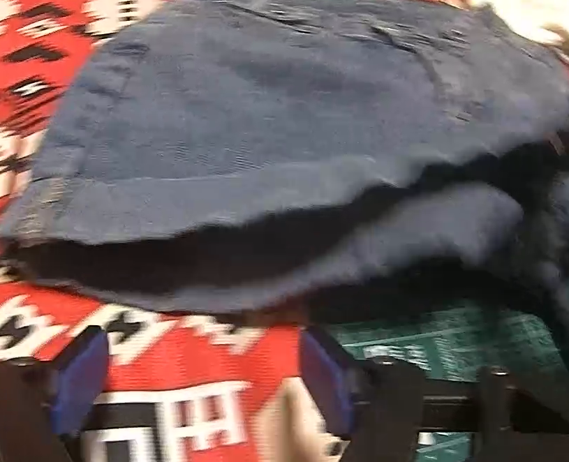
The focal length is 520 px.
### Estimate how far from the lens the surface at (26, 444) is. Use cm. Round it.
Approx. 7 cm

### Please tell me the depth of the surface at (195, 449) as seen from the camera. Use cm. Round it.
Approx. 17 cm

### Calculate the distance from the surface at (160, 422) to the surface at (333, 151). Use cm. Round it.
Approx. 16 cm

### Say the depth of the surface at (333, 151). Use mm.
Approx. 273 mm

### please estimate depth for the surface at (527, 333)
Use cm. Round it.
Approx. 23 cm

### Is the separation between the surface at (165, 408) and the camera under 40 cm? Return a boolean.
True

